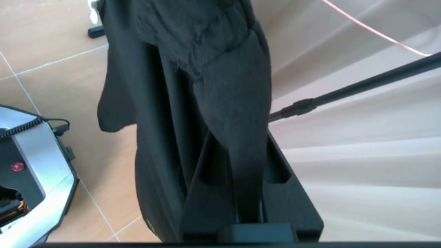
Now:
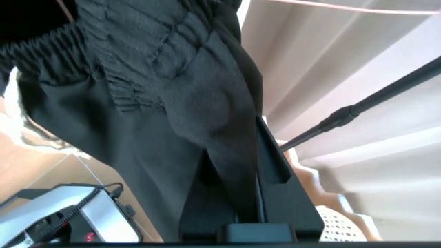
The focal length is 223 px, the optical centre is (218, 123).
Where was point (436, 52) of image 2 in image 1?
hidden
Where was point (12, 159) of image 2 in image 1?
out of view
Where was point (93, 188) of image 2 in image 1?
[35, 117]
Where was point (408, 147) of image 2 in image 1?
[340, 154]
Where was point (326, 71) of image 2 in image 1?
[297, 72]
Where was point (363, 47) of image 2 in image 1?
[334, 58]
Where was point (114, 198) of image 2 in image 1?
[56, 135]
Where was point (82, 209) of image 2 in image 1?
[15, 136]
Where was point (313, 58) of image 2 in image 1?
[290, 57]
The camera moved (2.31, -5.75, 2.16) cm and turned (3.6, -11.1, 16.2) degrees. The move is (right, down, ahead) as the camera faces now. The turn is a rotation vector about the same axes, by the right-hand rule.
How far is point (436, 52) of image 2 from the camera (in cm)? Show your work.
Same point in image 1: hidden, so can't triangulate
Depth ≈ 45.2 cm
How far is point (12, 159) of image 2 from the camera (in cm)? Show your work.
Same point in image 1: out of view, so can't triangulate
Depth ≈ 100.3 cm
